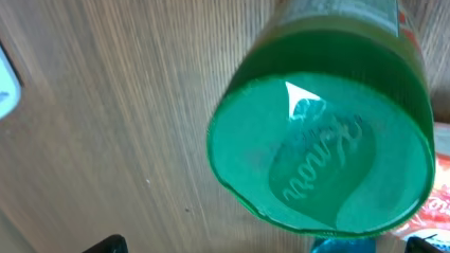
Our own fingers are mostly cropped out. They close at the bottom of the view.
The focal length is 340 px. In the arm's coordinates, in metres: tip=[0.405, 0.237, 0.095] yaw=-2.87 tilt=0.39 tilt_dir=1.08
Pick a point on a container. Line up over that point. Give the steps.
Container: at (322, 129)
Spot straight below the gripper: (281, 198)
Offset right in the picture: about 0.010 m
Offset up in the picture: about 0.031 m
Picture right, in the arm's axes = (cos(yaw), sin(yaw)) = (cos(-2.87), sin(-2.87)) = (-0.963, -0.268)
Picture up, in the arm's axes = (-sin(yaw), cos(yaw)) = (0.268, -0.963)
Move = offset right * picture right + offset up * picture up = 0.010 * (-0.963, -0.268) + 0.031 * (0.268, -0.963) = (-0.001, -0.033) m
New position = tip + move = (0.405, 0.237) + (-0.001, -0.033) = (0.404, 0.204) m
Length of the move = sqrt((-0.001)^2 + (-0.033)^2) = 0.033 m
Lined up before moving (within 0.02 m)? 0.033 >= 0.02, so no
